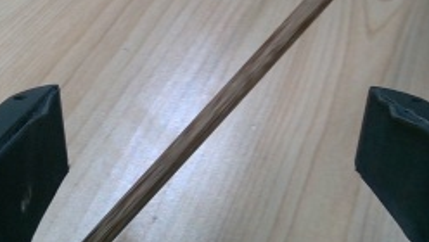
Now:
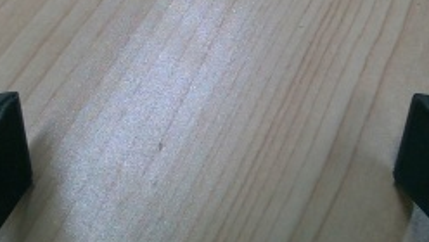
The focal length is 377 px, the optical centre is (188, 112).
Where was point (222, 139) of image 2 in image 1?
[198, 211]
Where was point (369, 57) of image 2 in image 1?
[303, 145]
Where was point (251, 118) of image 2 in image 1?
[219, 194]
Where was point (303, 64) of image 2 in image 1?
[256, 152]
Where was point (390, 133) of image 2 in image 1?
[320, 201]
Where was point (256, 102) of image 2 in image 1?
[223, 182]
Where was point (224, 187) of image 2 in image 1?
out of view
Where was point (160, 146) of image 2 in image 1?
[154, 218]
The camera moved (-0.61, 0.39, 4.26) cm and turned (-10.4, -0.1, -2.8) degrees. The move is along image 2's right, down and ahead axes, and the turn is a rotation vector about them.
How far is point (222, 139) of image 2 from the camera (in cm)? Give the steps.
Same point in image 1: (198, 211)
Lens distortion: small
Without the rotation = (198, 211) rotated by (10.4, 0.1, 2.8) degrees = (195, 141)
Shift in x = 195 - 222 = -27 px
Pixels from centre = 195 - 188 = 7 px
Depth = (focal length × move right - pixels from centre × move ahead) / shift = (377 × (-0.61) - 7 × 4.26) / (-27) = (-229.97 - 29.82) / (-27) = -259.79 / (-27) = 9.6 cm
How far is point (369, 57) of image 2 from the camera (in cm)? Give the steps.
Same point in image 1: (303, 145)
Lens distortion: small
Without the rotation = (303, 145) rotated by (10.4, 0.1, 2.8) degrees = (304, 82)
Shift in x = 304 - 369 = -65 px
Pixels from centre = 304 - 188 = 116 px
Depth = (focal length × move right - pixels from centre × move ahead) / shift = (377 × (-0.61) - 116 × 4.26) / (-65) = (-229.97 - 494.16) / (-65) = -724.13 / (-65) = 11.1 cm
